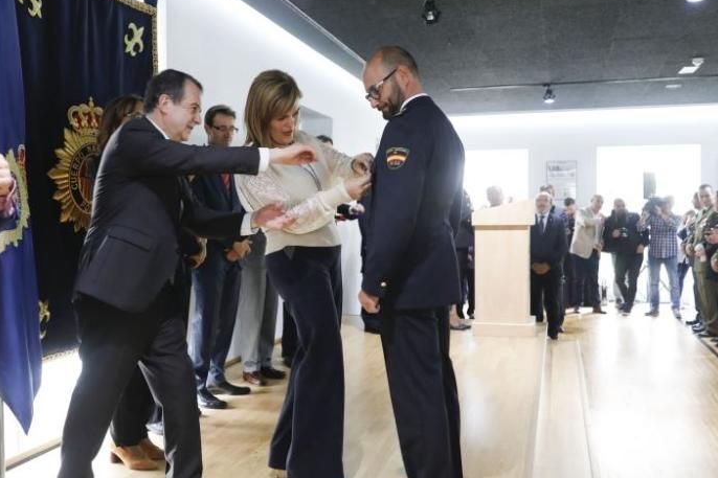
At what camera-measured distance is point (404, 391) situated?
2413mm

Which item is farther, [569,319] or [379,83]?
[569,319]

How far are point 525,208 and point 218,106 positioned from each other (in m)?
3.72

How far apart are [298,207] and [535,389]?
9.40ft

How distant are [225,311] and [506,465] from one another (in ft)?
6.95

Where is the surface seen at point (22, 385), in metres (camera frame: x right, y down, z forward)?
(-1.26, 0.55, 2.48)

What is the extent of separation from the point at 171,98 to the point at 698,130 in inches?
451

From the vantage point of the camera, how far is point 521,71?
335 inches

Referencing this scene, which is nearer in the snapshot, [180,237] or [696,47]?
[180,237]

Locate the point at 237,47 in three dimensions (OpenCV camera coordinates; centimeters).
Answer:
(-101, -159, 551)

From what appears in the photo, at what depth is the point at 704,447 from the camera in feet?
13.2

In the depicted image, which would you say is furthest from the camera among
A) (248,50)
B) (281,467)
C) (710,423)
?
(248,50)

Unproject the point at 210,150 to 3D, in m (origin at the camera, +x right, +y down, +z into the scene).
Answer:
(-0.49, -0.30, 2.22)

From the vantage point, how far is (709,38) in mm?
6902

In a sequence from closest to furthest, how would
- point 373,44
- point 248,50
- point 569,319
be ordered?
1. point 248,50
2. point 373,44
3. point 569,319

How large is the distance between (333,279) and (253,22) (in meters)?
3.73

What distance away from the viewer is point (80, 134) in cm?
328

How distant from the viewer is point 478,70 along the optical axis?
27.6 ft

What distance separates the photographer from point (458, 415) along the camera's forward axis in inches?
103

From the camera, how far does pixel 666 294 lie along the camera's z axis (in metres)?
12.3

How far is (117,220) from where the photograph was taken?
227cm

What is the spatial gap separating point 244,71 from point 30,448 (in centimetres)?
348

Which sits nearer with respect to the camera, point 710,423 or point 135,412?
point 135,412
